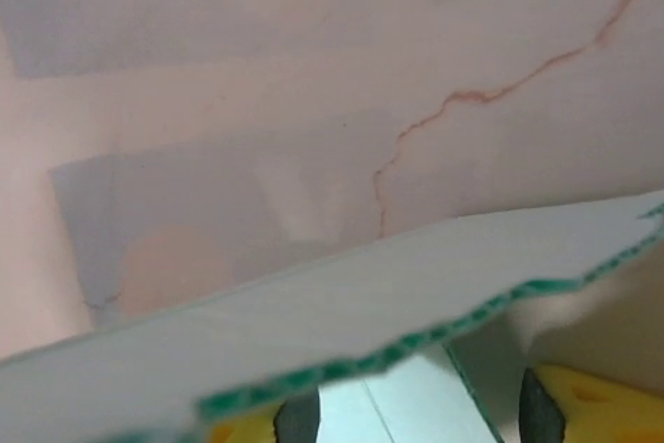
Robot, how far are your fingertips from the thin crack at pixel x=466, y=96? 5.0 cm
